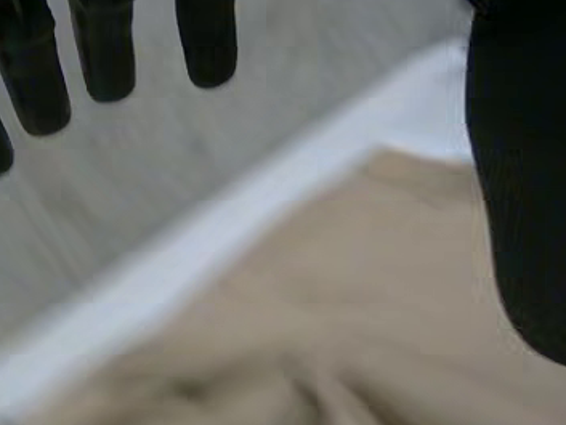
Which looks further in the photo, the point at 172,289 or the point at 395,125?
the point at 395,125

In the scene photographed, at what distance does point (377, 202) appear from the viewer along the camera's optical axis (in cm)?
56.1

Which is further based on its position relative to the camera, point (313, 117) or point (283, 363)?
point (313, 117)

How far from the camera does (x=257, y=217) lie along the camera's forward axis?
26.50 inches

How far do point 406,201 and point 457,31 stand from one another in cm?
63.0

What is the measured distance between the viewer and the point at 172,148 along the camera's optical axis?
31.19 inches

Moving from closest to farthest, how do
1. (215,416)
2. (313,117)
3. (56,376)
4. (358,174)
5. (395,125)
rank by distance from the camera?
(215,416), (56,376), (358,174), (395,125), (313,117)

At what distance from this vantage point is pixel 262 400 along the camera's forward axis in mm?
380

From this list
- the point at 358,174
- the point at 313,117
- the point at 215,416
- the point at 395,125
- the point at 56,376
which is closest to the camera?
the point at 215,416

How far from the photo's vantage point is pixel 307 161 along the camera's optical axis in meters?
0.78

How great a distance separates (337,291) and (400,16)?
661 mm

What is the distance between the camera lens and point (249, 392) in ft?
1.29

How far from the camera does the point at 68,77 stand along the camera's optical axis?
71.1 centimetres

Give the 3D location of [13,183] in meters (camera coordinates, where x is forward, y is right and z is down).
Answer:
(0.679, -0.299, -0.033)

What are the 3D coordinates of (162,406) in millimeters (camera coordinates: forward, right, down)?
(408, -81, 131)

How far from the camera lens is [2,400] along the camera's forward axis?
0.53 metres

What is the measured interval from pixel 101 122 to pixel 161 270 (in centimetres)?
20.4

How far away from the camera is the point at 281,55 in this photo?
0.88 meters

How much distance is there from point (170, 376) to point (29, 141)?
1.237 ft

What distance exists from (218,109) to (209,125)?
2.5cm

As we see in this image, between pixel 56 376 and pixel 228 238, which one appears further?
pixel 228 238

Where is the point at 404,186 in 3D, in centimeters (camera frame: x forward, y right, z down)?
(57.0, 10.5, -2.1)

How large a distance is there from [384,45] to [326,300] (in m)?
0.63
